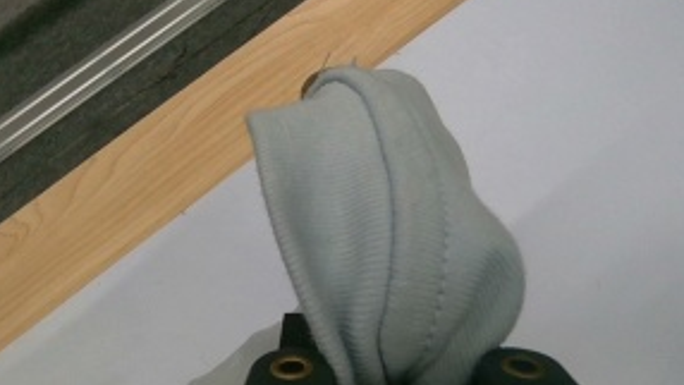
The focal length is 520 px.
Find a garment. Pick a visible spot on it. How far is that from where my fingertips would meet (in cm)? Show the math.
Where the fingertips would meet: pixel (364, 290), depth: about 11.4 cm
Garment: pixel (400, 252), depth: about 8.0 cm
Forward = object depth - fingertip depth = 8.0 - 11.4 = -3.4 cm
Right of the fingertips: about 0.3 cm
Down from the fingertips: about -0.8 cm
Total distance = sqrt(forward^2 + right^2 + down^2) = sqrt((-3.4)^2 + 0.3^2 + (-0.8)^2) = 3.5 cm
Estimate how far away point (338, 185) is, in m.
0.084
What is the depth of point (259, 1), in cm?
115.4
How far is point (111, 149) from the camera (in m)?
0.413
